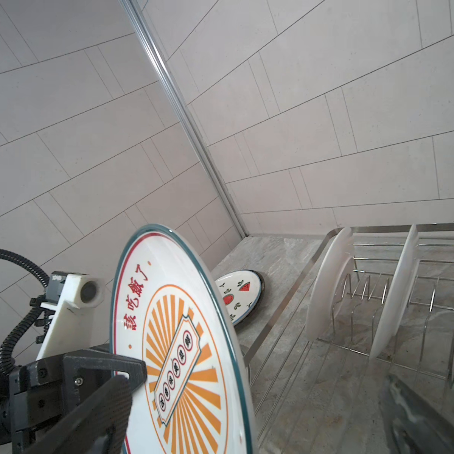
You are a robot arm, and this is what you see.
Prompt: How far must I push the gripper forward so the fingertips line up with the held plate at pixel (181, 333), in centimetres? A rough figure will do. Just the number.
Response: 7

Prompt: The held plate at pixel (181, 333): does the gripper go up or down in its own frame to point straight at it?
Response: down

